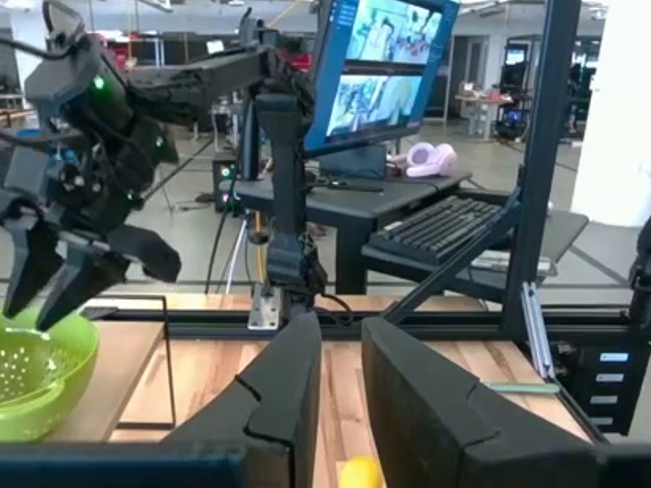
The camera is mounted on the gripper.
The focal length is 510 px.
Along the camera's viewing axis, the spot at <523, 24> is 165.6 inches out.
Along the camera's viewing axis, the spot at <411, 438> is 3.0 inches out.
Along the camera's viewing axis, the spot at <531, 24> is 165.1 inches out.
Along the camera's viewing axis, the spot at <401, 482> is 3.2 inches out.
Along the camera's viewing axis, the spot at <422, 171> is 53.3 inches out.
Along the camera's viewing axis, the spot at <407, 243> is 39.5 inches out.
